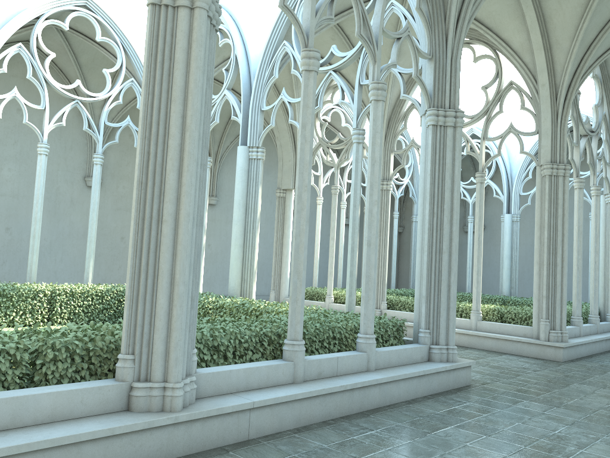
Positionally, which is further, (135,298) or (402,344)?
(402,344)

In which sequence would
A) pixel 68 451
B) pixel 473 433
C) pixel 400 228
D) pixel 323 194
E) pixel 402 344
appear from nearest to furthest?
pixel 68 451, pixel 473 433, pixel 402 344, pixel 323 194, pixel 400 228

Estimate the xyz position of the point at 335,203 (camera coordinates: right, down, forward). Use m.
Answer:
(0.89, -0.75, 15.71)

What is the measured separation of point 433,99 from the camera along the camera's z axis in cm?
796

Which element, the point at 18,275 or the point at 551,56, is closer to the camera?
the point at 551,56

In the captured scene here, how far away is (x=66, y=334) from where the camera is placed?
472cm

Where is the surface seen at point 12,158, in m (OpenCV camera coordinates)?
(-8.50, -2.05, 15.34)

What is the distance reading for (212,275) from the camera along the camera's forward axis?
66.6ft

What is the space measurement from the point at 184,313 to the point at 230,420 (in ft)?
3.52

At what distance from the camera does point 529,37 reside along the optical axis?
11.1 meters

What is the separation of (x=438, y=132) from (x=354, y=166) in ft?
5.88

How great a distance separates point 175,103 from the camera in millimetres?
4562

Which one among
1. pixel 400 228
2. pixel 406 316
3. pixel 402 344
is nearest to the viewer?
pixel 402 344

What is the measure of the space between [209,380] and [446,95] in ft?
18.0

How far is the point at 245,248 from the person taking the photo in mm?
11000

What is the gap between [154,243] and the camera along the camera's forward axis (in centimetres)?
449

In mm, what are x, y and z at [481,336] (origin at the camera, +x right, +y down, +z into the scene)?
(3932, 2388, 11799)

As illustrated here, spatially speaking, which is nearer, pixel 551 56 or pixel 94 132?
pixel 551 56

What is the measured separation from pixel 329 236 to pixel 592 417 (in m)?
18.9

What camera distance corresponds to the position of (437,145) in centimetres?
786

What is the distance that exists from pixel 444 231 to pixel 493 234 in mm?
18955

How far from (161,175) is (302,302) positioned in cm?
215

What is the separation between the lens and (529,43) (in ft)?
36.9
